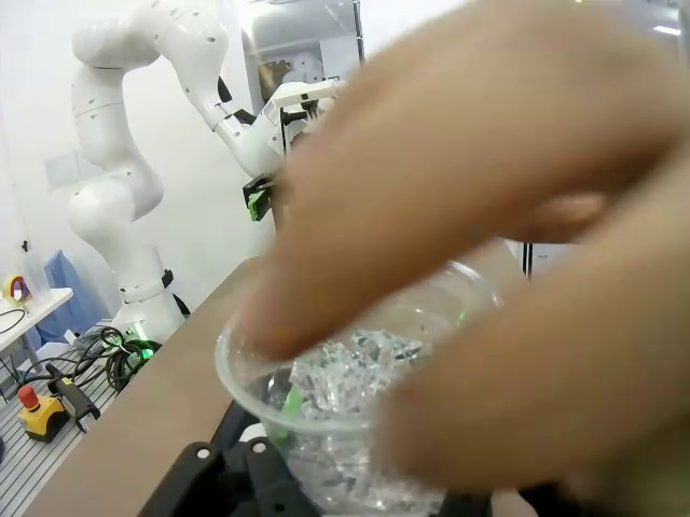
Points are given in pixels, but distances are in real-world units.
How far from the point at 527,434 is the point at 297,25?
533.1 cm

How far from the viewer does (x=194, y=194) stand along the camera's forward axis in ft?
5.713

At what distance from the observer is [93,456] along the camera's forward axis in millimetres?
353

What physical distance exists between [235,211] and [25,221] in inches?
62.59

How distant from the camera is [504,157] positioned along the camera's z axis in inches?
1.88

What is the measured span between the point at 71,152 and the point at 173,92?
772mm

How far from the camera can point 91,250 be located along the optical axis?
195.1 centimetres

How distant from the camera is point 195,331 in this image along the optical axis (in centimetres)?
60.3

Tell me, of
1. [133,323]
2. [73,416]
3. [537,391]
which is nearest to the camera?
[537,391]

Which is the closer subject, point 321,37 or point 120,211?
point 120,211

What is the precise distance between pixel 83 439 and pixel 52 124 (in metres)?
2.137

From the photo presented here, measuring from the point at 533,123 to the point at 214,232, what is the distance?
6.232 feet

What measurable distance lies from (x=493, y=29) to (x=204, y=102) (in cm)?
63.1

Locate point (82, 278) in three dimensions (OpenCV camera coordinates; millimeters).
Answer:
(-1645, 55, 2043)

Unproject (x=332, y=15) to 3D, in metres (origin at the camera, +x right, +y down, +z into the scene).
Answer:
(-0.153, -3.204, 4.152)

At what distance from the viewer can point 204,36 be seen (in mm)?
513

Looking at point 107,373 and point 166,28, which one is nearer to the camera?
point 166,28

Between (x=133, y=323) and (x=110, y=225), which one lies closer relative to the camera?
(x=110, y=225)

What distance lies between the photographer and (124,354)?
0.681 meters

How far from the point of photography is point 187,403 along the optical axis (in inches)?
17.19

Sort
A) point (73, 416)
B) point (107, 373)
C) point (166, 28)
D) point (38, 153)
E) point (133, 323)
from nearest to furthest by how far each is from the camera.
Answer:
point (166, 28) → point (73, 416) → point (107, 373) → point (133, 323) → point (38, 153)

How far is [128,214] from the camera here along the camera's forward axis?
26.02 inches

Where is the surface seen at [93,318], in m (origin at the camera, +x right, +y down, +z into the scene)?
(-1.543, 0.299, 2.018)
